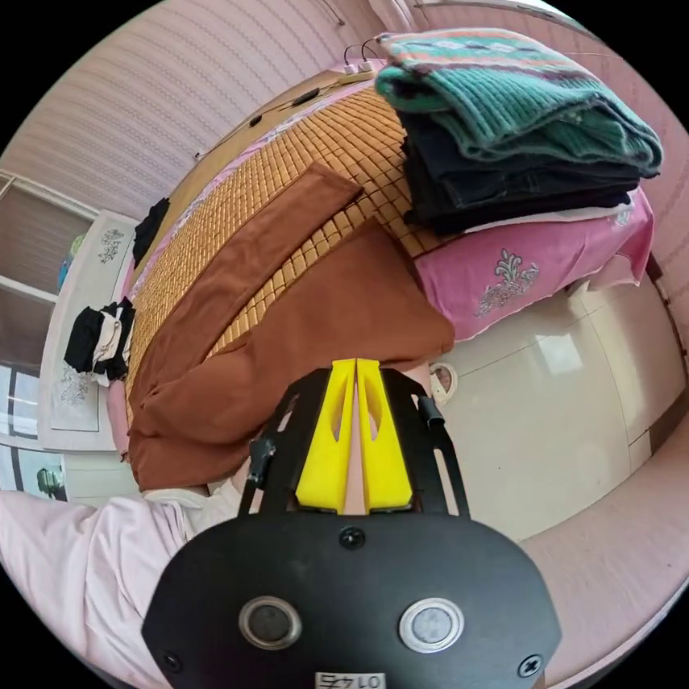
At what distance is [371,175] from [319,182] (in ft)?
0.432

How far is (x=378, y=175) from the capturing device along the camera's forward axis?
1.269 feet

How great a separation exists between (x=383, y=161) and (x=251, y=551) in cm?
57.5

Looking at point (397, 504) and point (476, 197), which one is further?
point (476, 197)

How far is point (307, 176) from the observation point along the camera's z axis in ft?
1.588

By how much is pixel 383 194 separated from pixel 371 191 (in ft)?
0.102

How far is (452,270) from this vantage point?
0.301 metres

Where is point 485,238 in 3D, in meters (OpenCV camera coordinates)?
(0.205, -0.159, 0.275)

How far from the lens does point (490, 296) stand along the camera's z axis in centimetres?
31.1

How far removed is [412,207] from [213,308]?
49.3cm

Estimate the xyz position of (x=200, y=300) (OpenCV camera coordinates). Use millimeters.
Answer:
(-401, -126, 552)

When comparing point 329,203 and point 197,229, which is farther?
point 197,229

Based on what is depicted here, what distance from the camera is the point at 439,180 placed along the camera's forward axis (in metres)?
0.202

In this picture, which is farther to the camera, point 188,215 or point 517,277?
point 188,215

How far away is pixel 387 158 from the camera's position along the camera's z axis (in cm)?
39.0

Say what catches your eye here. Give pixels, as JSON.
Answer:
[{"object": "green sweater", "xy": [521, 95]}, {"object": "pale floor", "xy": [562, 401]}, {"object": "mat", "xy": [320, 151]}]

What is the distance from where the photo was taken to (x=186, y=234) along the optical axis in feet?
2.736

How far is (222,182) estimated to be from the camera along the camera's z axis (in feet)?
2.685
